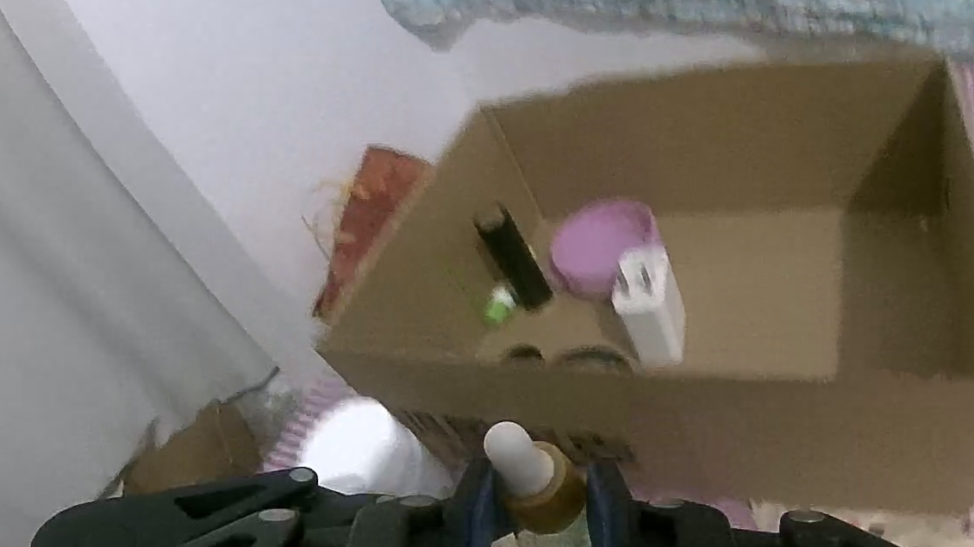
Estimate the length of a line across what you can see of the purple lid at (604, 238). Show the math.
True size ~ 7.8 cm
Edges: (562, 287), (637, 202)
Apparent size = sqrt((637 - 562)**2 + (287 - 202)**2) = 113 px
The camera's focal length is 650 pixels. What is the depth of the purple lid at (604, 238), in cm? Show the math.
Depth = focal length * true size / apparent size = 650 * 7.8 / 113 = 44.9 cm
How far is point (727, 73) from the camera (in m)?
0.346
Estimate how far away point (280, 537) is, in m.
0.081
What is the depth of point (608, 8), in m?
0.974
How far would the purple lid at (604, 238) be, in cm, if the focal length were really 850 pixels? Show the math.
Depth = focal length * true size / apparent size = 850 * 7.8 / 113 = 58.7 cm
